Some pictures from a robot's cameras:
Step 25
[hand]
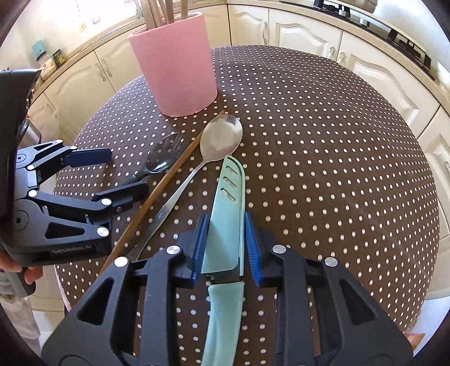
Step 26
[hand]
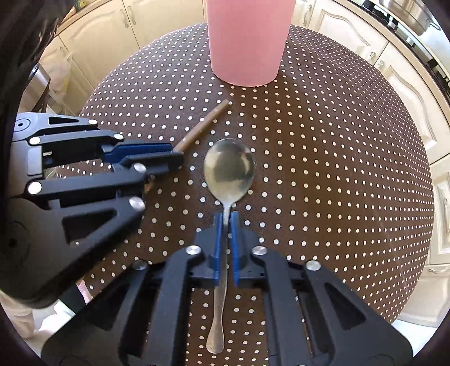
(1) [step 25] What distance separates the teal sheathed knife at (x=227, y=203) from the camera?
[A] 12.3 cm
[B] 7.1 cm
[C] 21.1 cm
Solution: A
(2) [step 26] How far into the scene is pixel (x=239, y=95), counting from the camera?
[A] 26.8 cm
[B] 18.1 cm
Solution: B
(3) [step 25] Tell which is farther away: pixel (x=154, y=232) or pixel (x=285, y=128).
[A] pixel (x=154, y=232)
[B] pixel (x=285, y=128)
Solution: B
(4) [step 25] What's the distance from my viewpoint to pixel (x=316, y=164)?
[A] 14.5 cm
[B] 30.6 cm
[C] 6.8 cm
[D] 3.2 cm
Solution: A
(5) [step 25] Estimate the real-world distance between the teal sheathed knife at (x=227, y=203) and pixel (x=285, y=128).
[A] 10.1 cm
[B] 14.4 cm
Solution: A
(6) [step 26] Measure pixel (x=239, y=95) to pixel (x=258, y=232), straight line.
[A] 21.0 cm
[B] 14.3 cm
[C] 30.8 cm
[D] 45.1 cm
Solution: B
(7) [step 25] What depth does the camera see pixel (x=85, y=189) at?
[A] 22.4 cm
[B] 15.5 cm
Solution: B
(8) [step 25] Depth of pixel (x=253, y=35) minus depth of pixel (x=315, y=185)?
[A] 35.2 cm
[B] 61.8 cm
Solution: B
